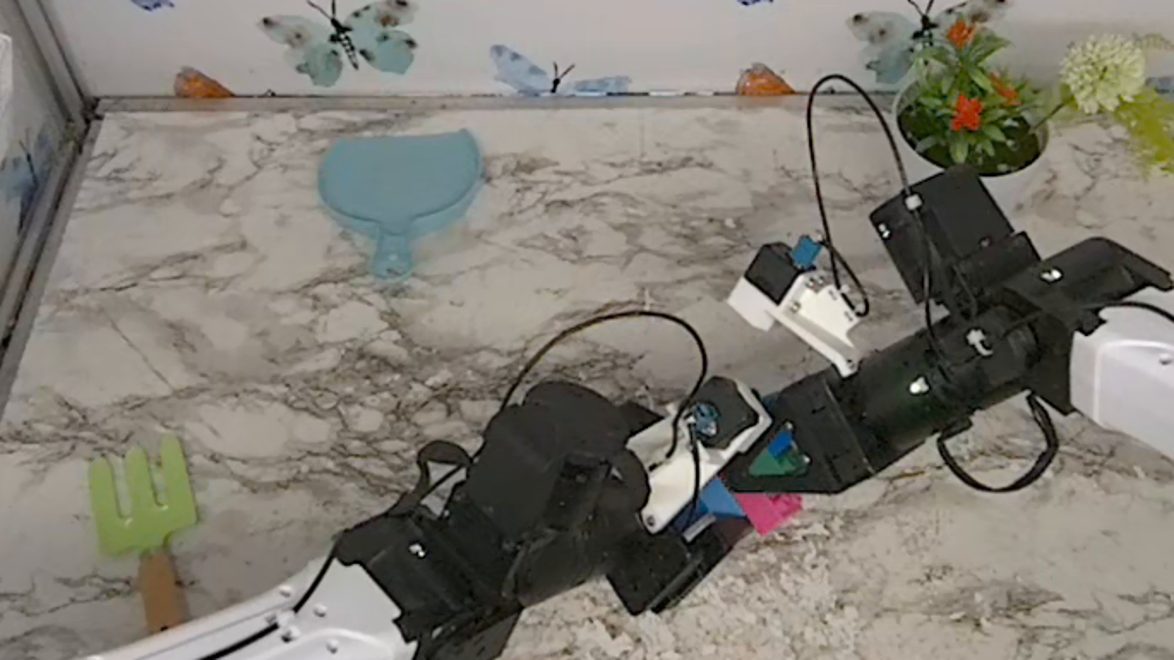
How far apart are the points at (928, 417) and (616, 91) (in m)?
0.631
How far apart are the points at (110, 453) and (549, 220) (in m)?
0.405
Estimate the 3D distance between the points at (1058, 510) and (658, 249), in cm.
38.8
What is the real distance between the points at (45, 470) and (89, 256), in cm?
21.2
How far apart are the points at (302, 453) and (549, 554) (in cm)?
38.7
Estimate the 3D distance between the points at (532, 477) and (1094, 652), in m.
0.503
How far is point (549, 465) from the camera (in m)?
0.618
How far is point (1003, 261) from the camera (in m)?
0.694
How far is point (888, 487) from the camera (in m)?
0.979
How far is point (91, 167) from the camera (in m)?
1.201
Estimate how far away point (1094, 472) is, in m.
0.991
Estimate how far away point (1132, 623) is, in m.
0.916
